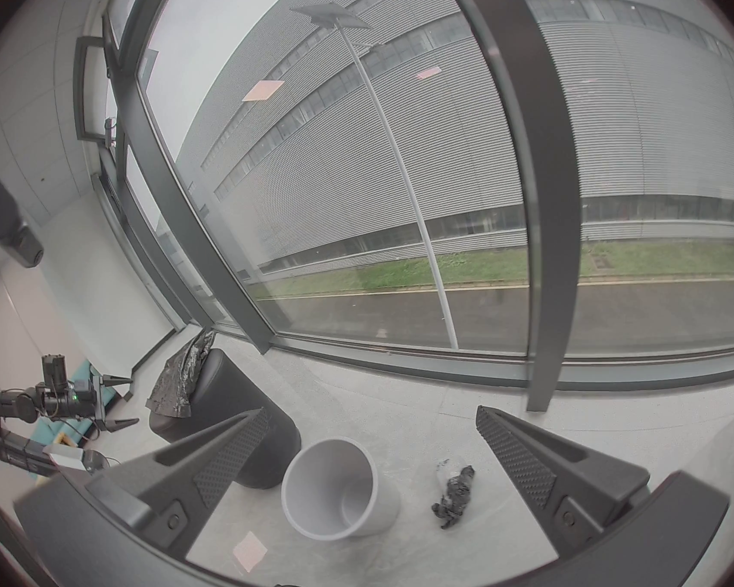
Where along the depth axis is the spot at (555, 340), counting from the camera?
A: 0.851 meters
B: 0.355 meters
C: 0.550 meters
B

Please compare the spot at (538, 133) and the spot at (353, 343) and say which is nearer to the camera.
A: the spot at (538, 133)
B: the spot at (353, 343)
A

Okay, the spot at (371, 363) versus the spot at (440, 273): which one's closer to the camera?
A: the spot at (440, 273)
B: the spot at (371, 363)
A

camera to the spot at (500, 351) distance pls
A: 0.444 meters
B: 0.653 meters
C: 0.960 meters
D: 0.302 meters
B

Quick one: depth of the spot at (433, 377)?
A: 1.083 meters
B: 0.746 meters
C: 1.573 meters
B

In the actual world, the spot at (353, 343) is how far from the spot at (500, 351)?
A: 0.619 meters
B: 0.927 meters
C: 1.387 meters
A

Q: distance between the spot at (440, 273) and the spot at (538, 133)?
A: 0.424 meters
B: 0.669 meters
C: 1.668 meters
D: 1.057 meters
A

